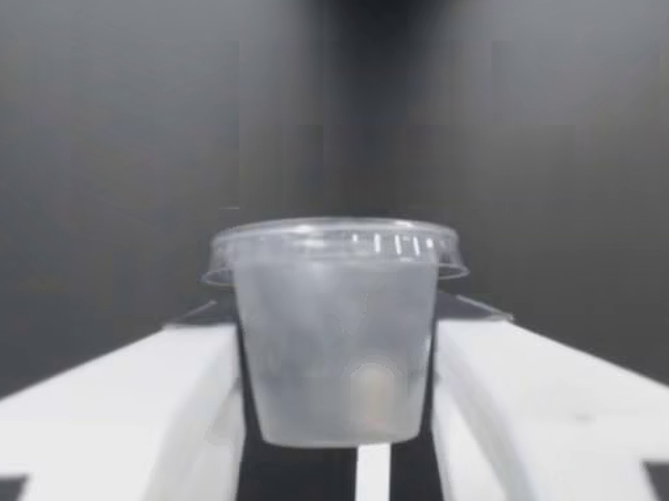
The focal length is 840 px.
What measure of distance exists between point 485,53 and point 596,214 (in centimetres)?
8.8

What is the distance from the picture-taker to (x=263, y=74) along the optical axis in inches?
13.01

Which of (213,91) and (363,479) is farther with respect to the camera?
(213,91)

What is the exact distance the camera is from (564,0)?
0.354 metres

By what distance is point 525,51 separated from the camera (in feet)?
1.118

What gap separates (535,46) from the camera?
342 mm

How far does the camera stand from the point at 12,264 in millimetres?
274

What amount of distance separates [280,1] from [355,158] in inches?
3.56

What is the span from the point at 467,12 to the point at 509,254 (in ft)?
0.400

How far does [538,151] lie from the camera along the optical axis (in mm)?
309

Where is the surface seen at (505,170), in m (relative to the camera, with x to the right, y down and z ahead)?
(0.062, -0.029, 0.304)

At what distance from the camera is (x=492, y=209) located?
0.292 m

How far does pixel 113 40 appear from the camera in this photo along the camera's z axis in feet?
1.118

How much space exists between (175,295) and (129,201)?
44 mm

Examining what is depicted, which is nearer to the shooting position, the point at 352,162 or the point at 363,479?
the point at 363,479

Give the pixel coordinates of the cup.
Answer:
(331, 337)

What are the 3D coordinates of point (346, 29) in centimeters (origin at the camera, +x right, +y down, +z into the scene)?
(0.5, -9.0, 34.4)

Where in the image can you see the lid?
[337, 242]

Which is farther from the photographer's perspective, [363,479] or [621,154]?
[621,154]
